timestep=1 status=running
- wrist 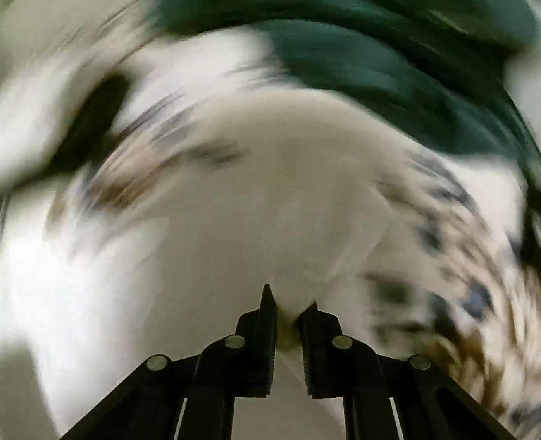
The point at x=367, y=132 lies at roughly 134 mm from the camera.
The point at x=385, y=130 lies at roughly 135 mm from the camera.
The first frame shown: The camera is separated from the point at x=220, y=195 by 128 mm.
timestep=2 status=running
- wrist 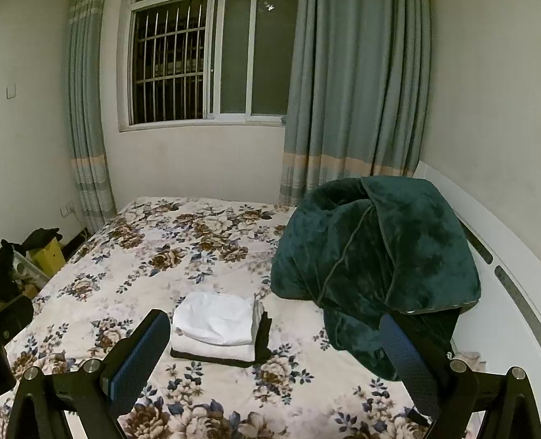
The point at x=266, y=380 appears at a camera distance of 748 mm.
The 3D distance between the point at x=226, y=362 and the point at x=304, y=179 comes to 1409 mm.
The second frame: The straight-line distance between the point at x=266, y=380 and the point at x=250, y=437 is 219 mm.
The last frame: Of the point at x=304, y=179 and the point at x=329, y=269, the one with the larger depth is the point at x=304, y=179.
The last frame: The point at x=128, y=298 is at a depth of 1010 mm.
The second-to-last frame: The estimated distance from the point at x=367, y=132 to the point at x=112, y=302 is 172 mm.
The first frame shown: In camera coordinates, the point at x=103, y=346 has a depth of 110 mm.
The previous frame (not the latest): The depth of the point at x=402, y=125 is 137 mm.
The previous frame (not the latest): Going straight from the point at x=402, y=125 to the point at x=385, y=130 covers 15 mm.
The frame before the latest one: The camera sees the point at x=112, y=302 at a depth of 119 mm.
